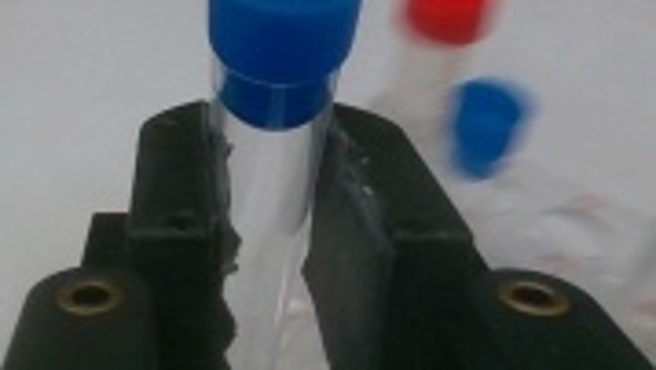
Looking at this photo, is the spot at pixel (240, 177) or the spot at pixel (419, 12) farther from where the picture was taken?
The spot at pixel (419, 12)
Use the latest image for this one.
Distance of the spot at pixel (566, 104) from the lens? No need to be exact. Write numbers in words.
Thirty-six centimetres
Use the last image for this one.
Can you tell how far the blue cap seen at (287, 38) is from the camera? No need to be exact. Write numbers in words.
Seven centimetres
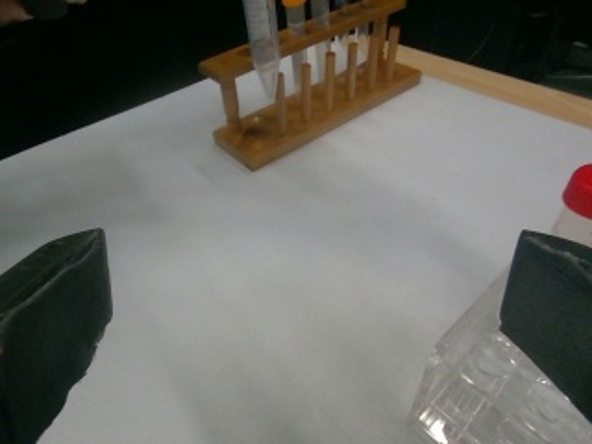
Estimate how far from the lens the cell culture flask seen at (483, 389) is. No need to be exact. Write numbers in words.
Fifteen centimetres
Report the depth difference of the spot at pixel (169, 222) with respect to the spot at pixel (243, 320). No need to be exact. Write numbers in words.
Seven centimetres
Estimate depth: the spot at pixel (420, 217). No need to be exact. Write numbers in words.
Thirty-two centimetres
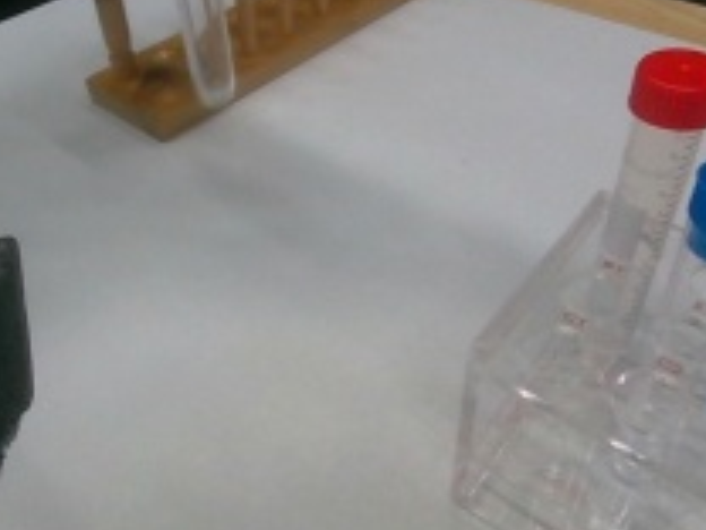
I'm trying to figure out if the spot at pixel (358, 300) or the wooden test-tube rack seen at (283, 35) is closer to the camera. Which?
The spot at pixel (358, 300)
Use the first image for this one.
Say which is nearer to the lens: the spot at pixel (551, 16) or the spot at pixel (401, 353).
The spot at pixel (401, 353)
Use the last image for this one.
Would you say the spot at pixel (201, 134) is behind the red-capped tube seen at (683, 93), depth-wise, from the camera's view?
Yes
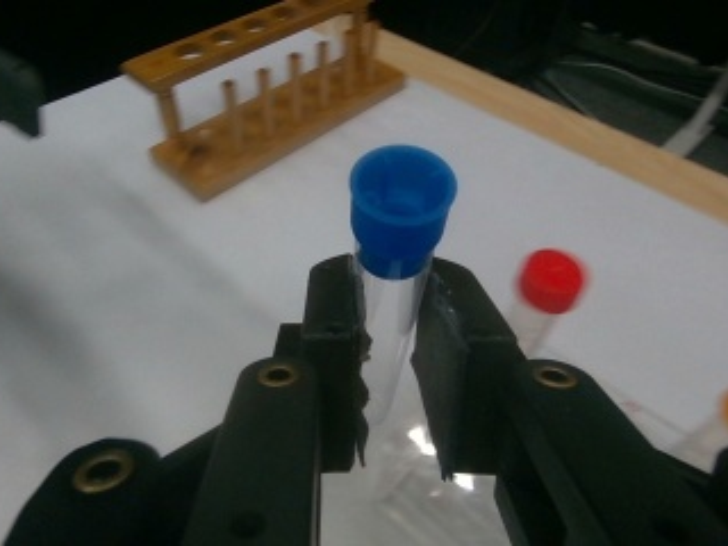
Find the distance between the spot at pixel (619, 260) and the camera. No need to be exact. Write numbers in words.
Thirty-five centimetres
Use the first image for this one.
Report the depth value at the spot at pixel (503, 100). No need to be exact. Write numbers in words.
Eighteen centimetres
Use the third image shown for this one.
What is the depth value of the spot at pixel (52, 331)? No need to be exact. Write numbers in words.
Twenty-nine centimetres
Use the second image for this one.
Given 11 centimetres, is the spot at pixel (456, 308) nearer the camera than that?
No
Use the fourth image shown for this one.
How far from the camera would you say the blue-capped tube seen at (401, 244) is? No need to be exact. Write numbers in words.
Seven centimetres
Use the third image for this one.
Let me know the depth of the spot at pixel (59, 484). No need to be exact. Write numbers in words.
Twenty-four centimetres
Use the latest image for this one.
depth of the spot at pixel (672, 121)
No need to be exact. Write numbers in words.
One hundred sixty-two centimetres
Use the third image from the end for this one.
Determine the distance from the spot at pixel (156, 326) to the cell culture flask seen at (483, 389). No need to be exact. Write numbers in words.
Nineteen centimetres
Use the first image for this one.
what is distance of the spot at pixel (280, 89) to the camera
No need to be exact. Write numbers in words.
Seven centimetres
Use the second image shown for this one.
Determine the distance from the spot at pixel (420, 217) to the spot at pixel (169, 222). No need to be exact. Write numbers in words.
Twenty centimetres
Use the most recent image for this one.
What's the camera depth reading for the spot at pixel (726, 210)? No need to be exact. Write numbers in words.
Forty-two centimetres
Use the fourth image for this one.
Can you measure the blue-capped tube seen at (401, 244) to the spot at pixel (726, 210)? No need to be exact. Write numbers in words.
Forty-six centimetres
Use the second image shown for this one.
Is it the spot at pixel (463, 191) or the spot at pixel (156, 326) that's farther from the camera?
The spot at pixel (463, 191)
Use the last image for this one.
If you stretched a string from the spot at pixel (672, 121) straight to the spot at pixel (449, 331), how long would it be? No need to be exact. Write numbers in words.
One hundred eighty-eight centimetres
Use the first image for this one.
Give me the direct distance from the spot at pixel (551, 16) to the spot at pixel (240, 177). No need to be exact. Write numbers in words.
Thirty-five centimetres
